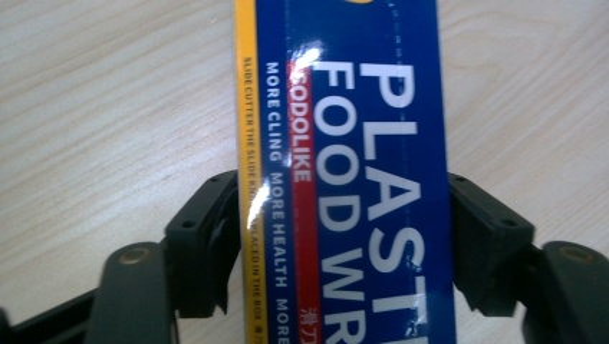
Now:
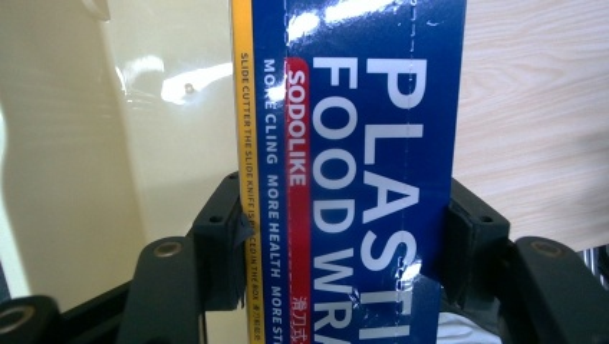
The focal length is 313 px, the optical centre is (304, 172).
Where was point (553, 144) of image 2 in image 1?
out of view
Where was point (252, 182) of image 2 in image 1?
moved
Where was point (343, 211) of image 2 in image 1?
moved
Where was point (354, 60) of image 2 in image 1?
moved
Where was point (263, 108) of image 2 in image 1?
moved
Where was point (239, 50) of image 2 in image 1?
moved
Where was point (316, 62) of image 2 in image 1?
moved
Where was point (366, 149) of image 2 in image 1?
moved
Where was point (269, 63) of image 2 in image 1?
moved
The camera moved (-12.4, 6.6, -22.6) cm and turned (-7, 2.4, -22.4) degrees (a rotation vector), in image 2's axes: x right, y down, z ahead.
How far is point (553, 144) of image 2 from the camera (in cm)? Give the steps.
Match in image 1: out of view, so can't triangulate
Depth ≈ 38.9 cm
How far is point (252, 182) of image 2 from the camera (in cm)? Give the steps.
Match in image 1: it moved, so can't triangulate
Depth ≈ 7.8 cm
